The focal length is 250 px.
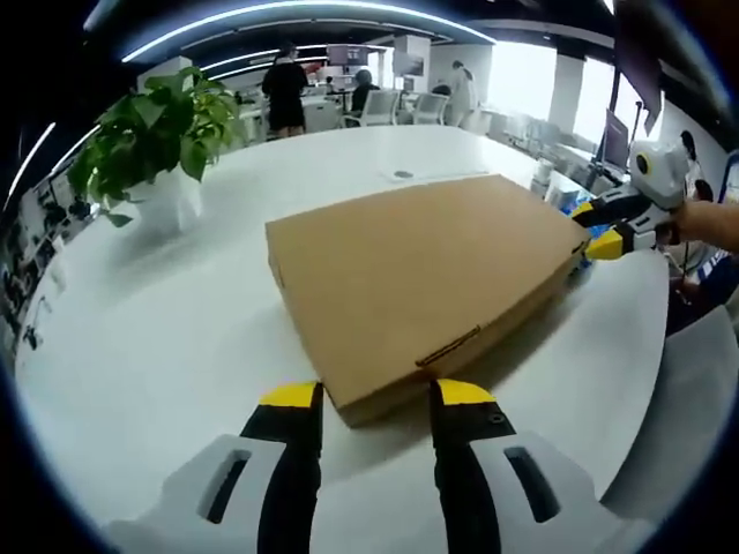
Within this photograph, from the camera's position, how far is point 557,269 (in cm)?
14.9

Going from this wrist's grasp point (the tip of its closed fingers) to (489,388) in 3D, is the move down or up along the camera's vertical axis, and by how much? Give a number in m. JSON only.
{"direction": "down", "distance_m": 0.046}

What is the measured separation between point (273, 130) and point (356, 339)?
274.0 centimetres

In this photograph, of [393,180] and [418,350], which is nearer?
[418,350]

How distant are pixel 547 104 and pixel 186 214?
5346 mm

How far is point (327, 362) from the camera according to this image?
101 millimetres

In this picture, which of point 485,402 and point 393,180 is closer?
point 485,402

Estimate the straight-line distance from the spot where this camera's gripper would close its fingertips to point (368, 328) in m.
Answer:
0.028

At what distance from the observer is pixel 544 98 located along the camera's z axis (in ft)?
9.415

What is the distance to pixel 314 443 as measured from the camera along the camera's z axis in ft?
0.228

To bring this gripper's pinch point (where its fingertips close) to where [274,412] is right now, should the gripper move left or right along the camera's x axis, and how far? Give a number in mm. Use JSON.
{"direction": "left", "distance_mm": 38}

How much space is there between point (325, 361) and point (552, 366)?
0.219 m

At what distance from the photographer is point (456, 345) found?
10.8 cm

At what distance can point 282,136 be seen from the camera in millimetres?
2181

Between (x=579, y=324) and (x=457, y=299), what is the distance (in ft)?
0.736

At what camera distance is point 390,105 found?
2156 millimetres

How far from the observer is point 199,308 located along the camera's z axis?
0.737ft

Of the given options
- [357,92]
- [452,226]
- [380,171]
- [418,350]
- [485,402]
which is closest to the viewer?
[485,402]

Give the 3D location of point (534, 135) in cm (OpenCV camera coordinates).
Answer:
(280.4, -251.3, 319.7)

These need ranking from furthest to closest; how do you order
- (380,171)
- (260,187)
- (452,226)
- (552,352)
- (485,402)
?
1. (380,171)
2. (260,187)
3. (552,352)
4. (452,226)
5. (485,402)

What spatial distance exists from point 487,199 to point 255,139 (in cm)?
339.4

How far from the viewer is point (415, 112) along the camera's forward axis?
260.4 centimetres

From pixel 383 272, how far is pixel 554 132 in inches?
191.56

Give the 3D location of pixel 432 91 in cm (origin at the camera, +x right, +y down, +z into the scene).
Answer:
(69.3, -235.5, 243.0)

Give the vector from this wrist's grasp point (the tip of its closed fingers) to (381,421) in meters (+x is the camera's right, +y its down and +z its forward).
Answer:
(0.005, 0.059, 0.035)

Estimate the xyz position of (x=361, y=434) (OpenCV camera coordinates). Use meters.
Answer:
(-0.012, 0.117, 0.151)

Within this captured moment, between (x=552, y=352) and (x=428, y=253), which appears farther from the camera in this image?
(x=552, y=352)
